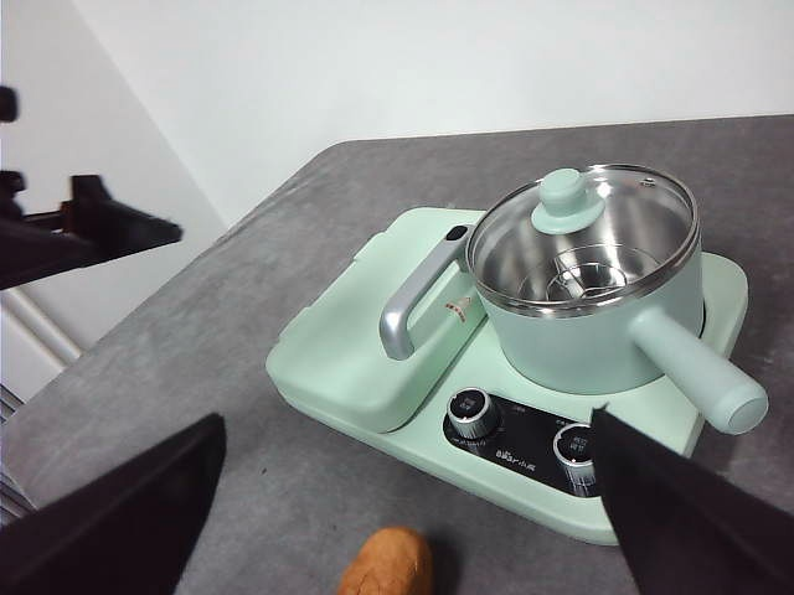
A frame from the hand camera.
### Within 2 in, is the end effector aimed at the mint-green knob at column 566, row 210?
no

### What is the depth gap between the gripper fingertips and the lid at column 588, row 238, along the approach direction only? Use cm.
26.9

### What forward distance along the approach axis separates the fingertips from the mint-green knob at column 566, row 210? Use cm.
26.5

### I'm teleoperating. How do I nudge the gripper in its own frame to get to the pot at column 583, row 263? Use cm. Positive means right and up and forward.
[12.3, -4.8, 26.8]

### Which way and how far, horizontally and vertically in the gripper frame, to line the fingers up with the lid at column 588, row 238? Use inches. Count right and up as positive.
[4.9, -1.2]

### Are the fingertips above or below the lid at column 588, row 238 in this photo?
below

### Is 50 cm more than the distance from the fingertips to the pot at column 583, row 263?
yes

